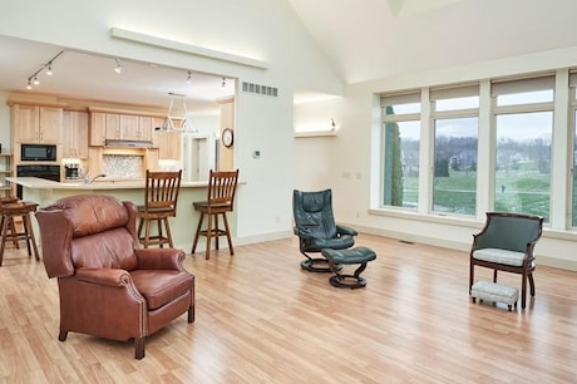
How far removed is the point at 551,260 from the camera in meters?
5.29

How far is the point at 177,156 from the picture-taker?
10049 millimetres

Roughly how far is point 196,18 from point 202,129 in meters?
5.88

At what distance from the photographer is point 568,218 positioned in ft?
17.3

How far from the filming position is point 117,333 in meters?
2.83

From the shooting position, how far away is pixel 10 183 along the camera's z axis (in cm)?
768

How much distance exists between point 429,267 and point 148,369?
380cm

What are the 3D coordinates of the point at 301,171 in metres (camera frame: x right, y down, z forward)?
(0.31, -0.50, 8.91)

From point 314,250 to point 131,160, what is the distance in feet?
21.9

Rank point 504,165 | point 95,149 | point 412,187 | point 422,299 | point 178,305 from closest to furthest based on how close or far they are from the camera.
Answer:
1. point 178,305
2. point 422,299
3. point 504,165
4. point 412,187
5. point 95,149

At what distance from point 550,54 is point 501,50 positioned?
2.03ft

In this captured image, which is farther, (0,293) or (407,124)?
(407,124)

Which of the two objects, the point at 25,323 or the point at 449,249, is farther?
the point at 449,249

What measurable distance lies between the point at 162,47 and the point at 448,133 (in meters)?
4.80

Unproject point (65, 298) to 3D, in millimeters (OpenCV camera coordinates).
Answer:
(-1668, 785, 2977)

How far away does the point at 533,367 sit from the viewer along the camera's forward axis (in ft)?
8.82

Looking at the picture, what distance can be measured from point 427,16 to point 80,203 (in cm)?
509

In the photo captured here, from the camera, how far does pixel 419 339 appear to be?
3095mm

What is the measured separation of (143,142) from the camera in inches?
368

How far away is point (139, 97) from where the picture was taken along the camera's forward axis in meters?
8.17

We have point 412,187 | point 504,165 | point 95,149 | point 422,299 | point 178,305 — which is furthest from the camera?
point 95,149

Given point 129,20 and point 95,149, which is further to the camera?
point 95,149

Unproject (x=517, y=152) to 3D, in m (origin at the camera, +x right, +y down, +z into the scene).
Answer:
(3.49, -0.61, 5.74)
